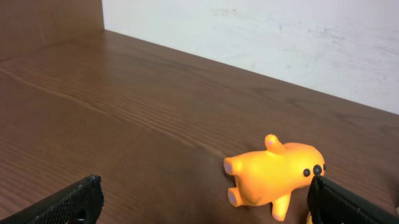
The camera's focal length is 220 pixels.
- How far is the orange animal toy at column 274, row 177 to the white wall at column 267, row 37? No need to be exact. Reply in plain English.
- The distance of the orange animal toy at column 274, row 177 from the white wall at column 267, row 37 is about 16 inches.
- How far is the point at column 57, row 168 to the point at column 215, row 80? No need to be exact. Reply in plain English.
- The distance of the point at column 57, row 168 from the point at column 215, row 80 is about 15 inches.
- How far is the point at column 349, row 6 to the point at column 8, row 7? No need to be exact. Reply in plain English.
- The distance of the point at column 349, row 6 from the point at column 8, row 7 is about 29 inches.
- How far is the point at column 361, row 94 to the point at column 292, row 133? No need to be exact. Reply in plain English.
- The distance of the point at column 361, row 94 from the point at column 292, row 133 is about 11 inches.
